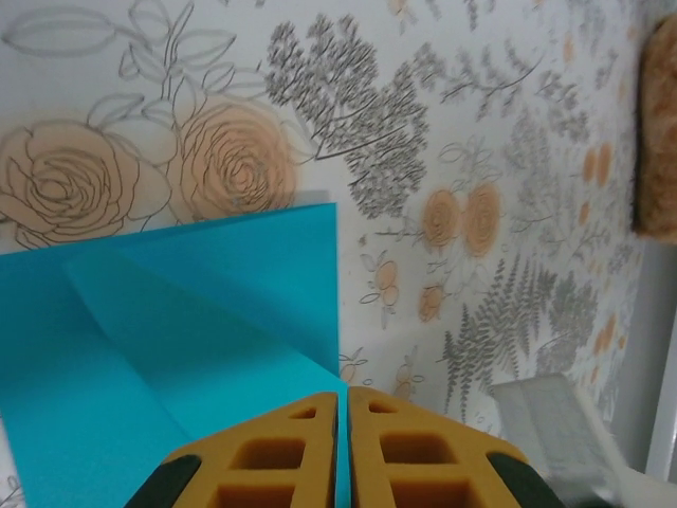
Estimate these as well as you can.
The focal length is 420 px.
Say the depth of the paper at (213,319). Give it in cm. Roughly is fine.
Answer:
The paper at (213,319) sits about 11 centimetres away.
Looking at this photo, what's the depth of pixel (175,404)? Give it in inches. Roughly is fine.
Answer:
4 inches or so.
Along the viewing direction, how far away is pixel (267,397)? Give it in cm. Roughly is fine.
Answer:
12 centimetres from the camera.
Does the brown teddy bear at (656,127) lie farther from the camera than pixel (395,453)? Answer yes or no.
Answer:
yes
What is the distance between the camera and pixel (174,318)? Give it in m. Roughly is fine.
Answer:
The depth is 0.10 metres.
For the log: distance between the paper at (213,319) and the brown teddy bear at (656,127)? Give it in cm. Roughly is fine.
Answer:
Around 46 centimetres, point to point.
